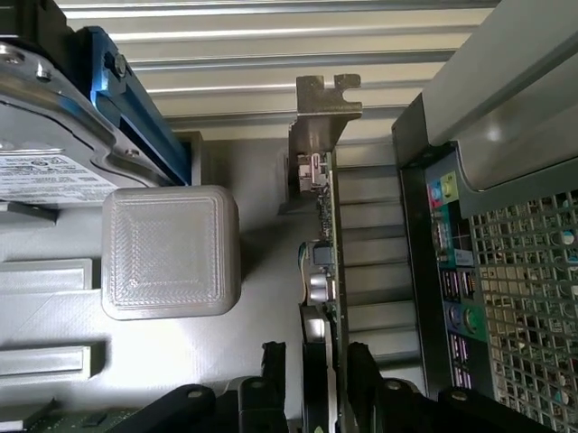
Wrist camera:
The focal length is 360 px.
**Question:** Answer farther or closer: relative to the camera, which way must the grey block at (169, 253) move to reach the white label? Answer in JSON.
**Answer:** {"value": "farther"}

**Question:** Which direction, right or left, gets the grey block at (169, 253) over to the white label? Answer in JSON.
**Answer:** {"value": "left"}

**Question:** Check this for me: is the grey block at (169, 253) wider than 0.01 m? Answer in JSON.
**Answer:** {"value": true}

**Question:** The grey block at (169, 253) stays where it is. Does the white label need to move up or down in the image to get there? Answer in JSON.
**Answer:** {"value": "down"}

